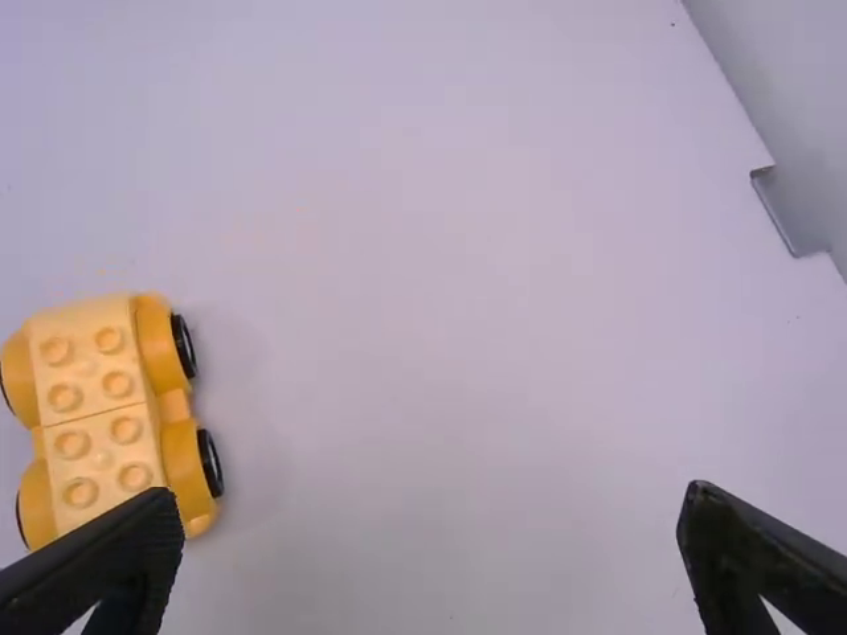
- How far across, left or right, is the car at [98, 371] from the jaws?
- 112 millimetres left.
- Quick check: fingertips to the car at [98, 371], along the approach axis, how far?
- About 80 millimetres.
